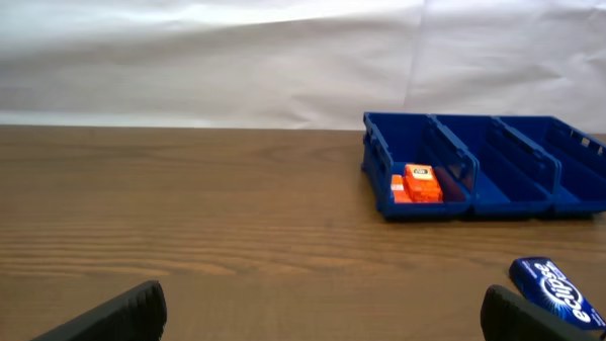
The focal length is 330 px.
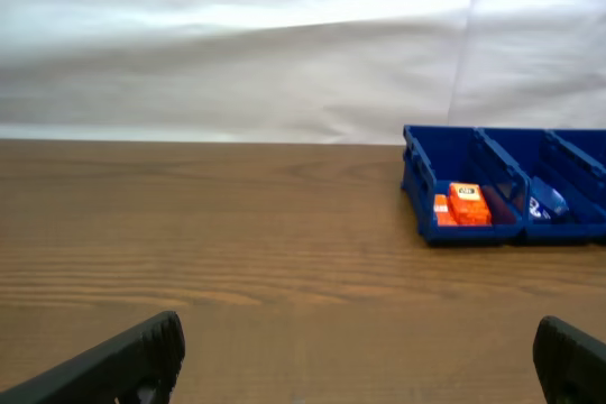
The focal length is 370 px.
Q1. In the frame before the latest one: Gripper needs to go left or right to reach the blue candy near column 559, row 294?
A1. Right.

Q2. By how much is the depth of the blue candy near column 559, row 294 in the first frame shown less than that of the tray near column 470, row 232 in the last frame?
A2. 95 mm.

